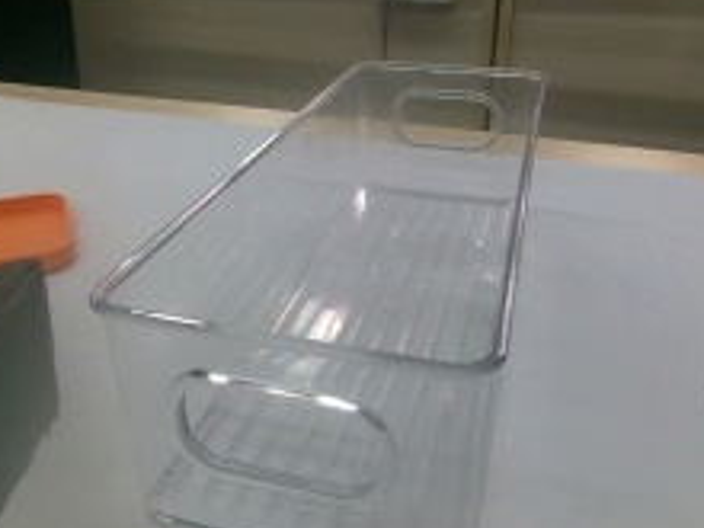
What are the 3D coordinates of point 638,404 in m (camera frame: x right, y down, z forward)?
(0.098, 0.048, 0.245)

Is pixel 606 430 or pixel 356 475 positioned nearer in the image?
pixel 356 475

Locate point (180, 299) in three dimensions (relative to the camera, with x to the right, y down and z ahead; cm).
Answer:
(-5.2, 1.1, 21.0)

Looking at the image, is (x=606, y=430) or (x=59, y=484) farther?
(x=606, y=430)

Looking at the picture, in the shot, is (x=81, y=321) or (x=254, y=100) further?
(x=254, y=100)

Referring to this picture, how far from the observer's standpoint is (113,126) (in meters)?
0.504

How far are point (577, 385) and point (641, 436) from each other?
29mm

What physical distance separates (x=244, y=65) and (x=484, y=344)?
1.505 meters

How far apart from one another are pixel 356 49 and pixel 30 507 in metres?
1.480

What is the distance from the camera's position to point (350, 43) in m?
1.567

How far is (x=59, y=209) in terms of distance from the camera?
369 millimetres

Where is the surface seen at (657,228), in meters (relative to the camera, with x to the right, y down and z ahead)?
(0.155, -0.018, 0.359)

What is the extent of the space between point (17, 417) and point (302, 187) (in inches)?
9.00

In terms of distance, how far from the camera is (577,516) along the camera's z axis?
0.668ft

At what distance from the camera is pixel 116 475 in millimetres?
215

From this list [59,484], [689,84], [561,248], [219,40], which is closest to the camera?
[59,484]

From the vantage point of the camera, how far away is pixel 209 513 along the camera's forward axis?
0.195 metres

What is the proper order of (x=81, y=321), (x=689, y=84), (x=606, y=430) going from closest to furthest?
(x=606, y=430), (x=81, y=321), (x=689, y=84)

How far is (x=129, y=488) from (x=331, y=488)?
0.073m

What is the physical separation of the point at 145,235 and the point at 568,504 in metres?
0.241

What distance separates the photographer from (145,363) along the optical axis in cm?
17.1

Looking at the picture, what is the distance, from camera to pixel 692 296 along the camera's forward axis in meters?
0.306

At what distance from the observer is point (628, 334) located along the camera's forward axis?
281mm
